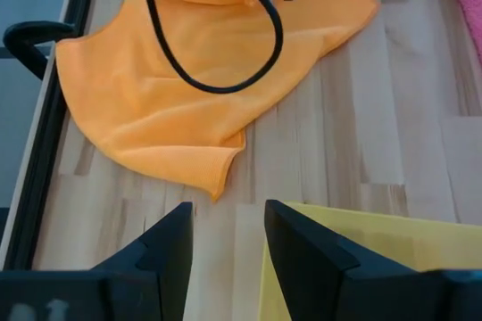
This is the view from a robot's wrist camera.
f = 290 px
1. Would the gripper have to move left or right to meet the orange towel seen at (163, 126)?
Left.
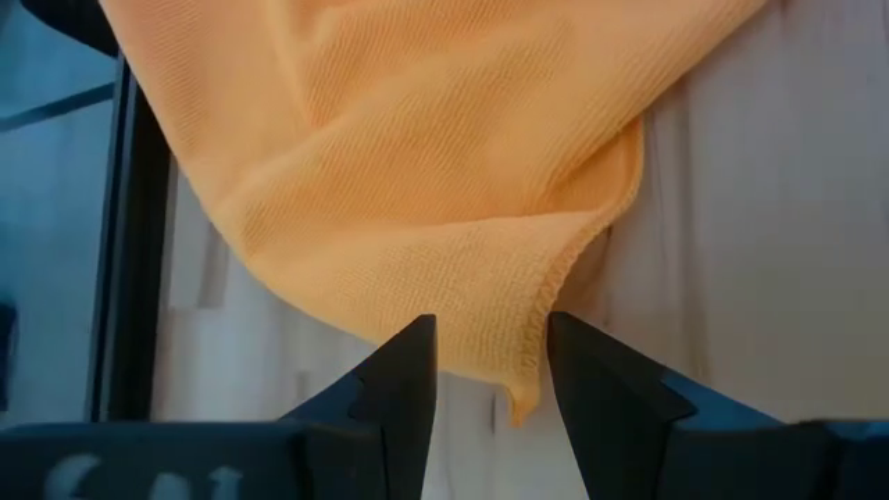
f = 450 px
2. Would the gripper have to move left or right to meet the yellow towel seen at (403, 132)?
Left.
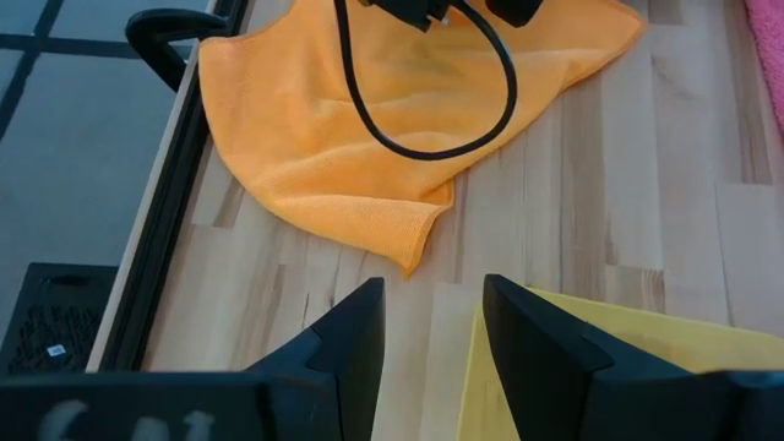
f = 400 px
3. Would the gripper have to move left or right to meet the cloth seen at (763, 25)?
Right.
